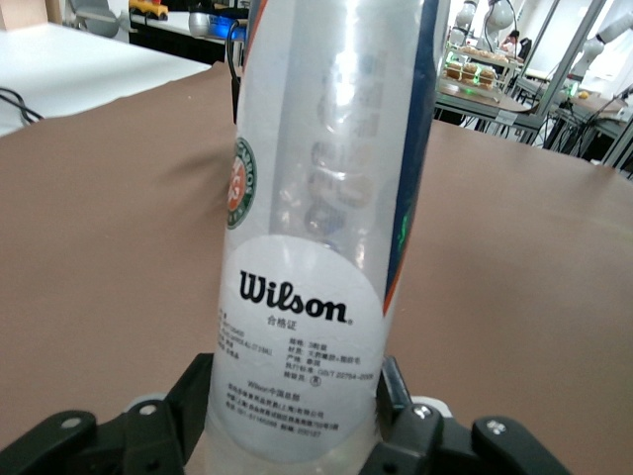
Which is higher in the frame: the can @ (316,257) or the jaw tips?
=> the can @ (316,257)
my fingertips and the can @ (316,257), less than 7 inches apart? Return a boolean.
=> true
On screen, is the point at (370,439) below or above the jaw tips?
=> below
